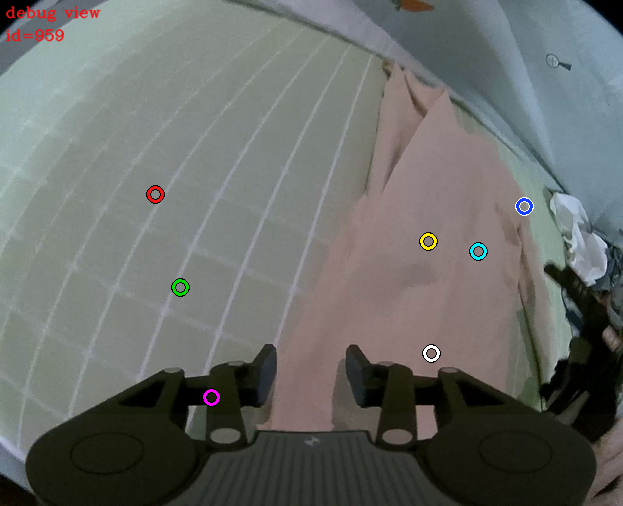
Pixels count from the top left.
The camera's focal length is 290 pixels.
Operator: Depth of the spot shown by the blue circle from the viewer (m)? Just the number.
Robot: 0.422
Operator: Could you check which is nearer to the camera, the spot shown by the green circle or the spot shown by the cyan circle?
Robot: spot shown by the green circle
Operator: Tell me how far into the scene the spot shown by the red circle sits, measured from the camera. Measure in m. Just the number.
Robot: 0.183
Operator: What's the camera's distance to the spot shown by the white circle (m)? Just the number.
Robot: 0.238
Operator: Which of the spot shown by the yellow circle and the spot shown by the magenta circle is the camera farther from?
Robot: spot shown by the yellow circle
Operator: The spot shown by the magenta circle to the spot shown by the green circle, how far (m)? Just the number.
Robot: 0.118
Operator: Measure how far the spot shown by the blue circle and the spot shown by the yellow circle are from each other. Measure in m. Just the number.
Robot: 0.338
